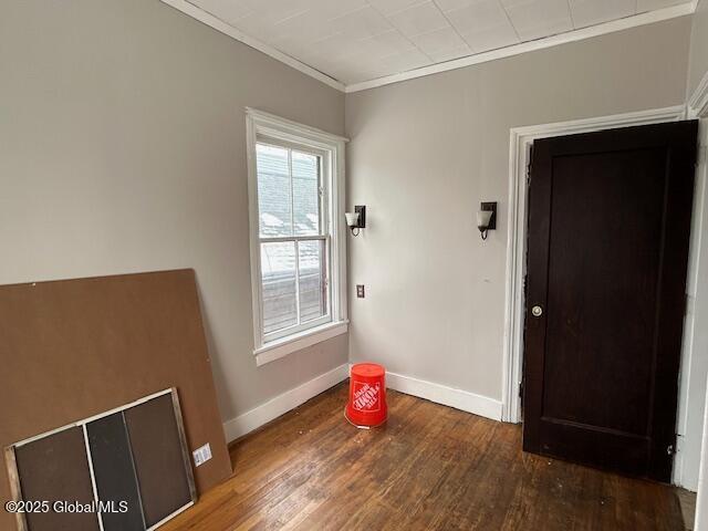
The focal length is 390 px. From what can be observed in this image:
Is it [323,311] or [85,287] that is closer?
[85,287]

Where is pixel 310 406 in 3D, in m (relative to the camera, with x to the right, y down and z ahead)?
(-0.35, 1.13, 3.10)

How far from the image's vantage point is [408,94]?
3070 millimetres

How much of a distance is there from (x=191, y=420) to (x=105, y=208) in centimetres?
121

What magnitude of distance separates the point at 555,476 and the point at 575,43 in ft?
8.59

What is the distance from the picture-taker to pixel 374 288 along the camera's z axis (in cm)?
343

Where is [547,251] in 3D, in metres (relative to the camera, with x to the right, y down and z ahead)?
(1.19, -0.09, 2.39)

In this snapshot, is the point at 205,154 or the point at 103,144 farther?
the point at 205,154

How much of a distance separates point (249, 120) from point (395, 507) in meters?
2.45

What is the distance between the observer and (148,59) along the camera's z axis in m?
2.04

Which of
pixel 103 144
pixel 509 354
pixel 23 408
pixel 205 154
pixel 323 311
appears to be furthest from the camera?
pixel 323 311

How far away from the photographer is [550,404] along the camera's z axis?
96.7 inches

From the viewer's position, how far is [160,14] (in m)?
2.07

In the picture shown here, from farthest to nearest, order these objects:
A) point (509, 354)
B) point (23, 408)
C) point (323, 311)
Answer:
point (323, 311)
point (509, 354)
point (23, 408)

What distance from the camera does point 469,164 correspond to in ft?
9.31

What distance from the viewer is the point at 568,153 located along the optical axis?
228 centimetres

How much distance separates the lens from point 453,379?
3086mm

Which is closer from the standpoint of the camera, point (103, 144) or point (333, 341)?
point (103, 144)

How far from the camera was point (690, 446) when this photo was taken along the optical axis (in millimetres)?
2123

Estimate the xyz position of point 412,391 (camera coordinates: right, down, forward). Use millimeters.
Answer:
(496, 1072, 3301)

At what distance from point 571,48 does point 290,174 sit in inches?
80.4

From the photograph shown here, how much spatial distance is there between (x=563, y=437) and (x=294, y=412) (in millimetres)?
1868

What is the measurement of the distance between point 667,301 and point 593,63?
4.83ft
